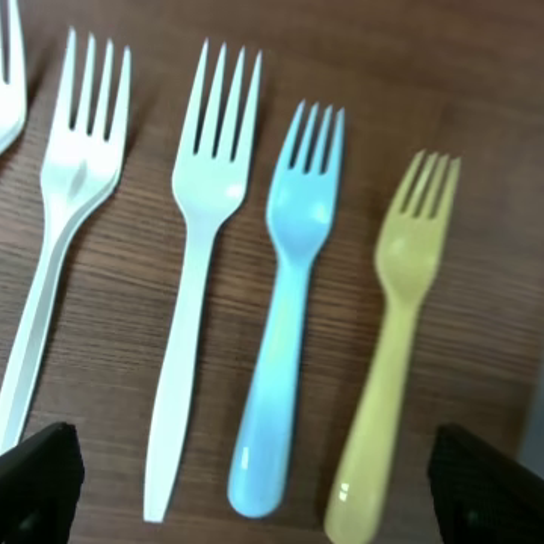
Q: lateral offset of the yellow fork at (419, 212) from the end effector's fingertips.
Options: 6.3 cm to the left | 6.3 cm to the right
6.3 cm to the right
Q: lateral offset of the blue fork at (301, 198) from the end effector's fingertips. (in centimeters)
1.6 cm to the right
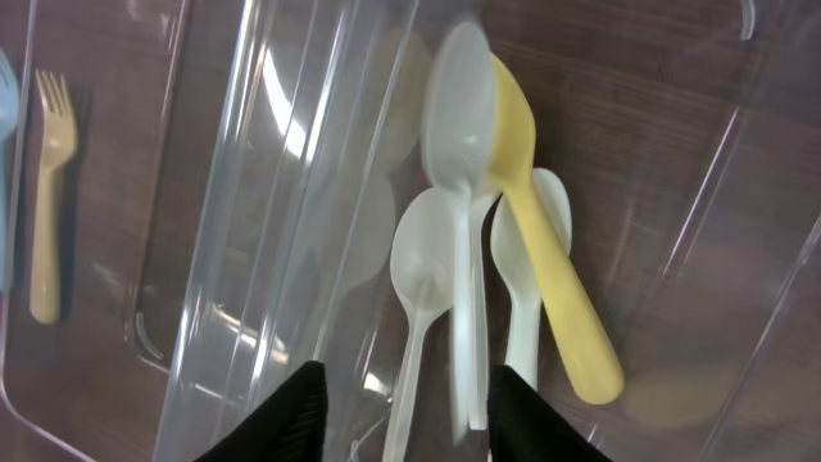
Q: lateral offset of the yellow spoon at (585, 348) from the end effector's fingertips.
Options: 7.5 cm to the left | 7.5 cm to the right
7.5 cm to the right
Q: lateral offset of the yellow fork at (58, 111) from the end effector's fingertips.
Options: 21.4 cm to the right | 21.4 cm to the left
21.4 cm to the left
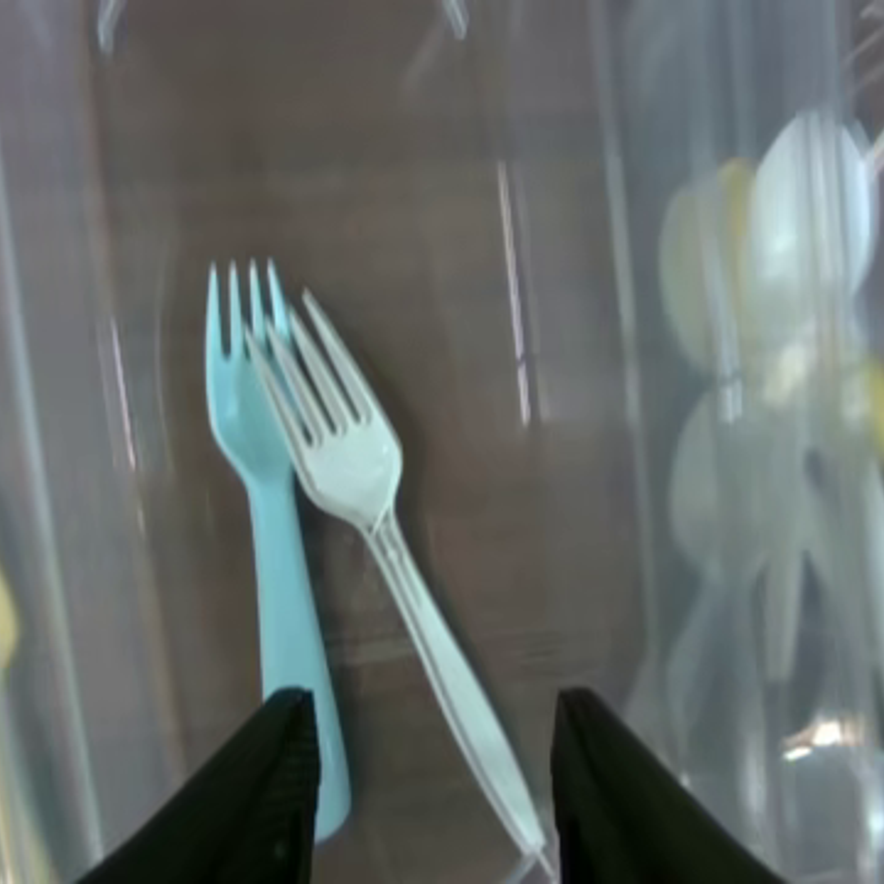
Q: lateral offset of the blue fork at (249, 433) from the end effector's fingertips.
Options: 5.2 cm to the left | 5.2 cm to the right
5.2 cm to the left
